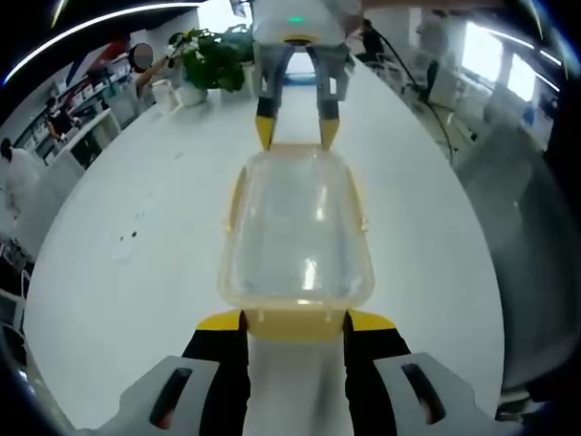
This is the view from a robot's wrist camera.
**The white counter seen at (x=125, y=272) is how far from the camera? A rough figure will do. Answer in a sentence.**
Measured from the camera, the white counter seen at (x=125, y=272) is 23cm away.

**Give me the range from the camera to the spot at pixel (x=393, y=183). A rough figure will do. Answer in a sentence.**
From the viewpoint of this photo, the spot at pixel (x=393, y=183) is 30cm away.

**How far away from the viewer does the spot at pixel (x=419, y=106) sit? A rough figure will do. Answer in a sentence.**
The spot at pixel (x=419, y=106) appears at a camera distance of 218cm.

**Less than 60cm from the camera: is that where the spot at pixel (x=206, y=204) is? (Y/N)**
Y.

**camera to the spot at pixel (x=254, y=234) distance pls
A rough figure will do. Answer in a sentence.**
In camera coordinates, the spot at pixel (x=254, y=234) has a depth of 21cm.

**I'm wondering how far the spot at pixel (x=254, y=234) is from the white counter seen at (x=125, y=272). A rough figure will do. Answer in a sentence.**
The vector from the white counter seen at (x=125, y=272) to the spot at pixel (x=254, y=234) has a length of 23cm.

